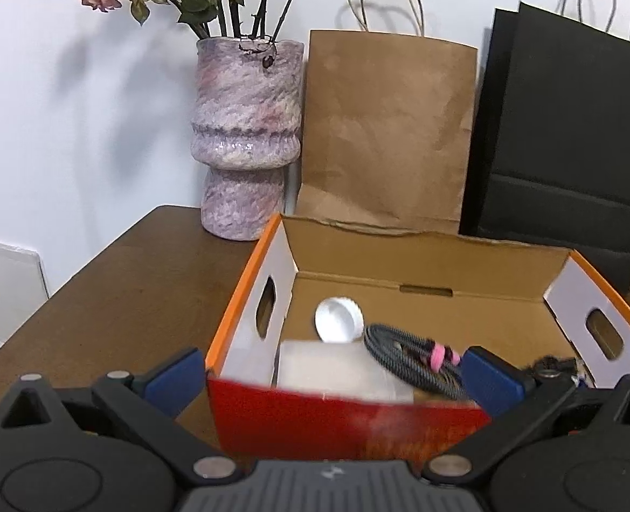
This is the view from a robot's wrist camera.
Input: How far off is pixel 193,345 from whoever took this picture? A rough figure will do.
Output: 13 inches
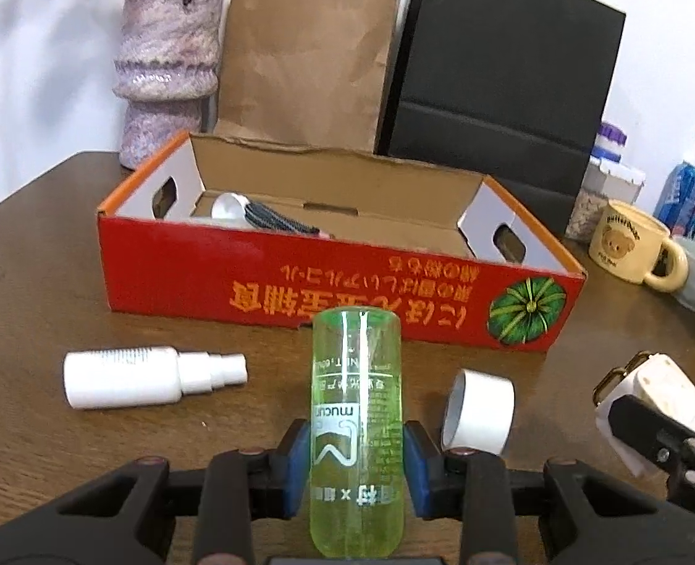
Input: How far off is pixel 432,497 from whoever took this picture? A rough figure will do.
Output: 4 inches
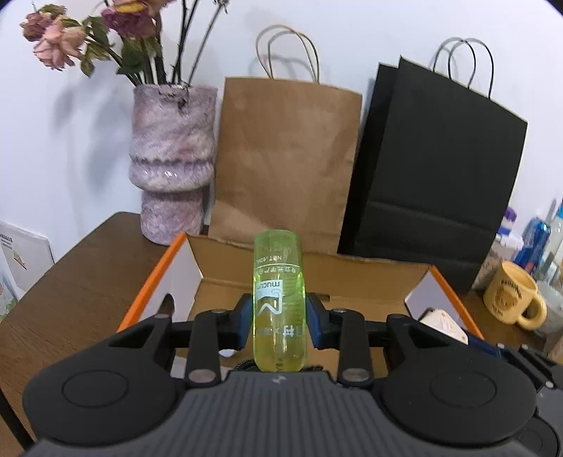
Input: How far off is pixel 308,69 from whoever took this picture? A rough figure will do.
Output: 14 inches
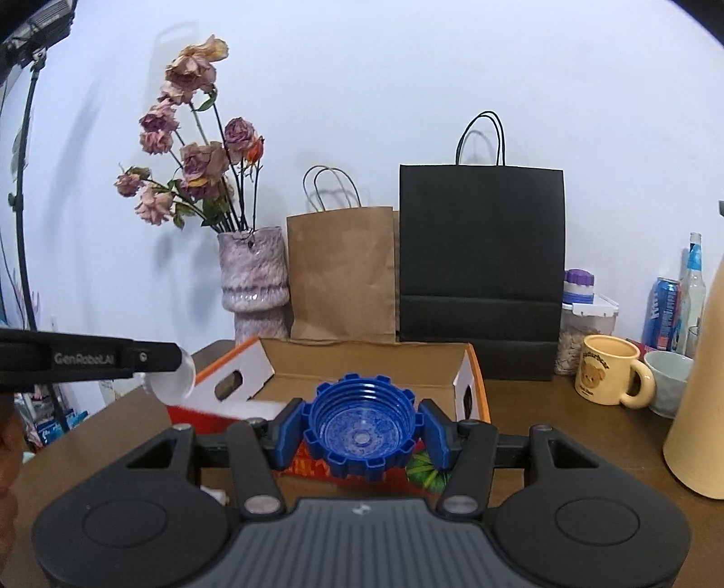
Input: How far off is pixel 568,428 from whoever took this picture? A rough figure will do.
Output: 14 inches
